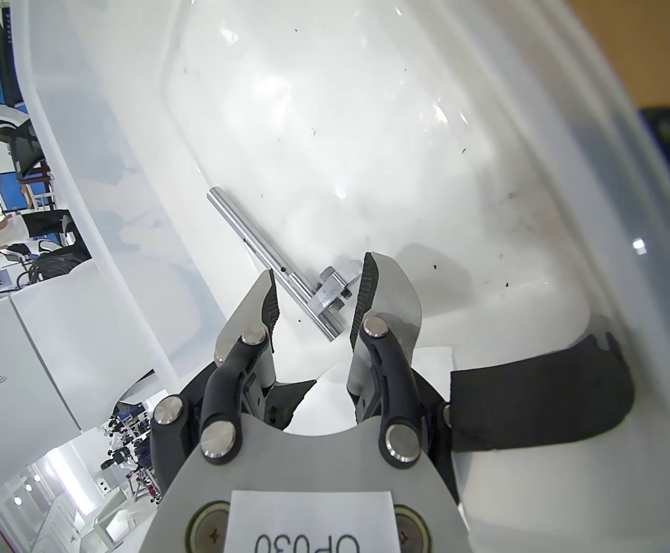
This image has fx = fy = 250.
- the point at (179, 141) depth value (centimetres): 21.9
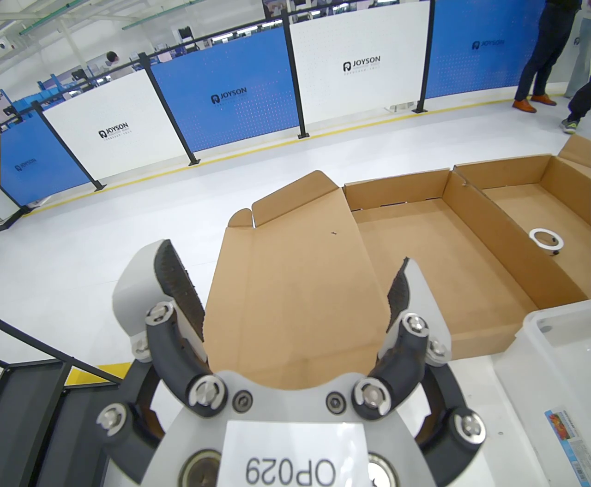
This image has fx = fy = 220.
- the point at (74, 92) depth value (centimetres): 253.5
